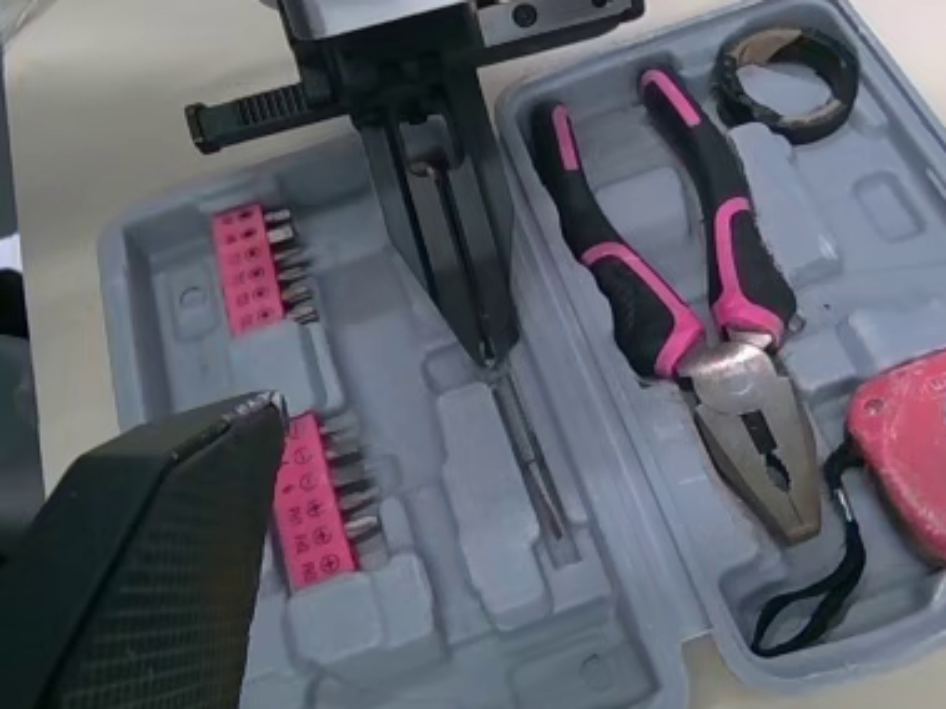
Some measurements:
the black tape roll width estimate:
4 cm.
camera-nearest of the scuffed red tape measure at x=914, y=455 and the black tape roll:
The scuffed red tape measure.
